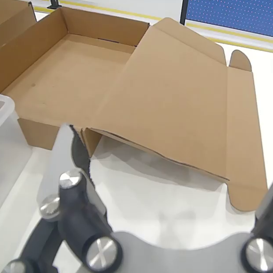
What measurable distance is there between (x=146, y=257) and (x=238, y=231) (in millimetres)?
246

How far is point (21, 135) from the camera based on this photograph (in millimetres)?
301

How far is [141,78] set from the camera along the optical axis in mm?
345

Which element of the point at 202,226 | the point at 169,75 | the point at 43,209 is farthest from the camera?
the point at 169,75

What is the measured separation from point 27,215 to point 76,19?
1.398 feet

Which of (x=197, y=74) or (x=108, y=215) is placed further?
(x=197, y=74)

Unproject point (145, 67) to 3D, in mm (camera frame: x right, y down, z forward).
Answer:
(16, -121, 363)

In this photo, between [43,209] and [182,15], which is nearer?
[43,209]

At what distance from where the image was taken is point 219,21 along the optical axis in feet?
6.843

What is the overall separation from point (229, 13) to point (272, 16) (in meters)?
0.467

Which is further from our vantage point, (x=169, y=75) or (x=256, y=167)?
(x=169, y=75)

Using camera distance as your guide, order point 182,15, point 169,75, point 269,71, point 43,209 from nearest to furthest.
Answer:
point 43,209 → point 169,75 → point 269,71 → point 182,15

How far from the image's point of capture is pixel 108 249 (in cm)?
6.4

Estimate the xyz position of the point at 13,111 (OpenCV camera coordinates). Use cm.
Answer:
(-13.9, -2.9, 27.0)

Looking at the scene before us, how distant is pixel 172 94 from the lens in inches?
13.51

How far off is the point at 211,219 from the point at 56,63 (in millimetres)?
415

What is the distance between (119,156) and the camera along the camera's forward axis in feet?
1.081

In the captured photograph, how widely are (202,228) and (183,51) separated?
337mm

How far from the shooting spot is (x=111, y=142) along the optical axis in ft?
1.130

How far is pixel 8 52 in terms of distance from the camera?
0.403 m

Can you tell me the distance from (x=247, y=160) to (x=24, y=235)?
1.014ft

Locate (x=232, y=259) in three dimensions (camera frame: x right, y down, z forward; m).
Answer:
(0.026, 0.035, 0.057)

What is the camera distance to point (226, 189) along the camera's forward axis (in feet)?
0.948
